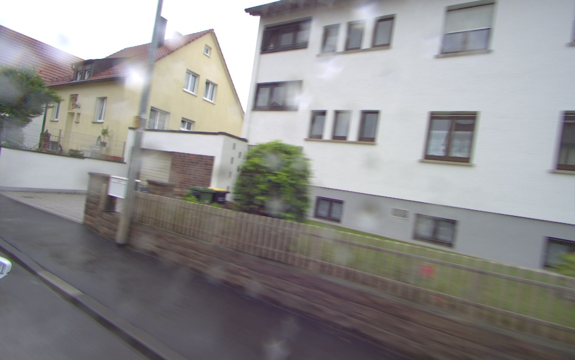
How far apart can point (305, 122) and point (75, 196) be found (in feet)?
29.8

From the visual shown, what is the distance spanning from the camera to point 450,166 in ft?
24.2

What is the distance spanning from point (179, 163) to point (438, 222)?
9080 millimetres

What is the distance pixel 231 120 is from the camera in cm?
2097

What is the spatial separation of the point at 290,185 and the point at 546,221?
605 centimetres

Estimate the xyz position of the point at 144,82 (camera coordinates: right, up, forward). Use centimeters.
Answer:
(-253, 177, 517)

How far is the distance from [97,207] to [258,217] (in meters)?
4.34

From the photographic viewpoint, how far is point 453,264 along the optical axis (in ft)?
15.6

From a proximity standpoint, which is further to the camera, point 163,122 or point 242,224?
point 163,122

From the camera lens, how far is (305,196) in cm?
441

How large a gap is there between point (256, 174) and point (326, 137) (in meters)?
5.62

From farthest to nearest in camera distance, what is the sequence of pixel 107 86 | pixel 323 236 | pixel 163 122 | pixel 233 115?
pixel 233 115 > pixel 163 122 > pixel 107 86 > pixel 323 236

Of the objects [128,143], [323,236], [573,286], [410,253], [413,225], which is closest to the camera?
[573,286]

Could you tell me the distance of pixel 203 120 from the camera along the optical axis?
19.0m

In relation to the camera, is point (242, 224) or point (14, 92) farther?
point (14, 92)

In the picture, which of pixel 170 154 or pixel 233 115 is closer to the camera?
pixel 170 154

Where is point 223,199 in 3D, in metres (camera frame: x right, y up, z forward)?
(-2.09, -0.37, 9.50)

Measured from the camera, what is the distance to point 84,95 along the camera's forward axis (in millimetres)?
16964

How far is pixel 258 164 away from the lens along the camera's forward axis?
162 inches

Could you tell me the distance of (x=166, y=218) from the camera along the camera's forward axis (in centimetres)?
497

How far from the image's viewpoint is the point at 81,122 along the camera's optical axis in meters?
16.9

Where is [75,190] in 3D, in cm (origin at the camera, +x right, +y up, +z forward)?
(-840, -9, 1167)

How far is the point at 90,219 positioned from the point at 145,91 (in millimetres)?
3143
